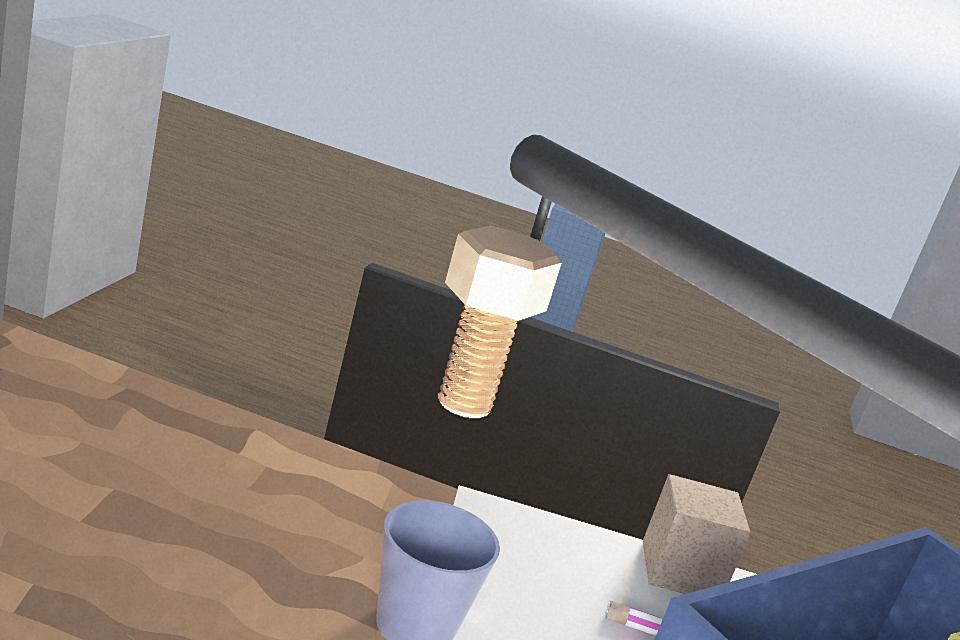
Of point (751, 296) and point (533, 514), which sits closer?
point (751, 296)

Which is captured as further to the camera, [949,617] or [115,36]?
[115,36]

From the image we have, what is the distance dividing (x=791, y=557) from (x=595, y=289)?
183.6 cm

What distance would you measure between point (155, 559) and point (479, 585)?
0.23m

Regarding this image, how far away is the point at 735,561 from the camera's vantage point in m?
0.87

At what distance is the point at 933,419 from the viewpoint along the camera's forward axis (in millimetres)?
154

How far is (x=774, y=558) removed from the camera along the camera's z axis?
2.87m

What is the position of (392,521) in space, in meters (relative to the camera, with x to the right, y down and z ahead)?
(-0.061, 0.141, 0.741)

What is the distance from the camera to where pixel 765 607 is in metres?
0.73

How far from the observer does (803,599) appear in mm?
756

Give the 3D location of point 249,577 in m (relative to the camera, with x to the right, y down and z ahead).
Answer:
(-0.166, 0.185, 0.762)

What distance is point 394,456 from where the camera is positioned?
2.30m

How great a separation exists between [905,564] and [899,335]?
0.76 meters

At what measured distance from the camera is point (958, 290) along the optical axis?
356.6 cm

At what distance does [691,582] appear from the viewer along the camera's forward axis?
88.2 cm

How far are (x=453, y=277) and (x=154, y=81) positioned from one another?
3.19 meters

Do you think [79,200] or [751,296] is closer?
[751,296]
